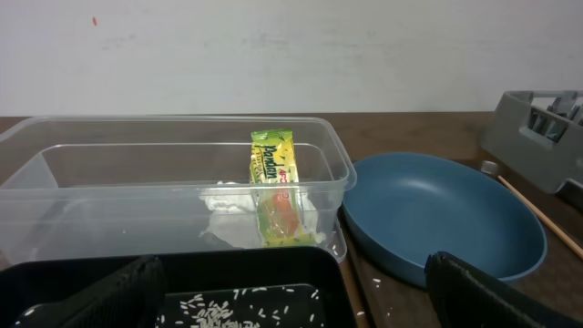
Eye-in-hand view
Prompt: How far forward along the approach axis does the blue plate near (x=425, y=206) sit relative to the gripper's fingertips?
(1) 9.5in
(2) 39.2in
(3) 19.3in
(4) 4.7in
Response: 1

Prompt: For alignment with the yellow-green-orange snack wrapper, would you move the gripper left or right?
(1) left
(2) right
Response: 1

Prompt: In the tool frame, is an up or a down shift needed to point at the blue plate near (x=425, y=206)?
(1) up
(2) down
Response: 2

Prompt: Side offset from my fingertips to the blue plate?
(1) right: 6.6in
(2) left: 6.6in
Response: 1

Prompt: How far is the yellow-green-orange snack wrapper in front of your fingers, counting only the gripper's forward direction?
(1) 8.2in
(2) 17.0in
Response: 1

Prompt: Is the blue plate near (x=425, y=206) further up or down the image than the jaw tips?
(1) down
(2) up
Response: 2

